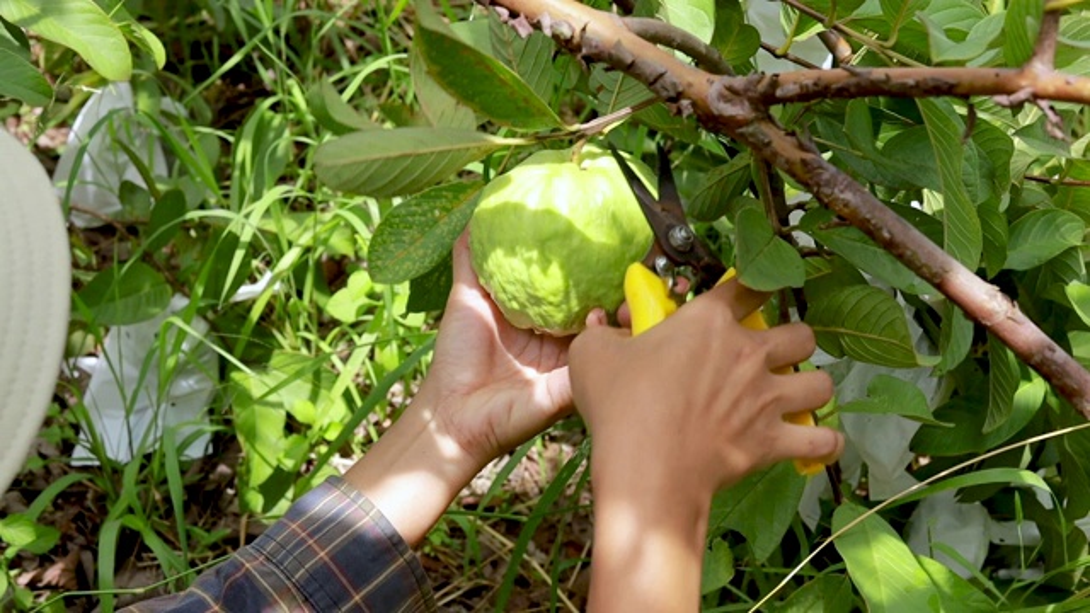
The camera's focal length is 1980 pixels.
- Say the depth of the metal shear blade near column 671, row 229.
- Roughly 100.0 cm from the viewpoint.
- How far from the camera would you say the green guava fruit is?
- About 99.2 cm.
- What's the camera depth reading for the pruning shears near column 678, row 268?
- The depth is 101.6 cm.
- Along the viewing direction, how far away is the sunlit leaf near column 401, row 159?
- That's 94.3 cm.
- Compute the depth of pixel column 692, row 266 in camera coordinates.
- 101.2 cm, roughly.
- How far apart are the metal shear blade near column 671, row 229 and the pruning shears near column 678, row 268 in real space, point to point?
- Roughly 2.6 cm.
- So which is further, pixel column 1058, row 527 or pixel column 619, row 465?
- That's pixel column 1058, row 527.
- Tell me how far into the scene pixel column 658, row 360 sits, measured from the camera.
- Around 95.2 cm.
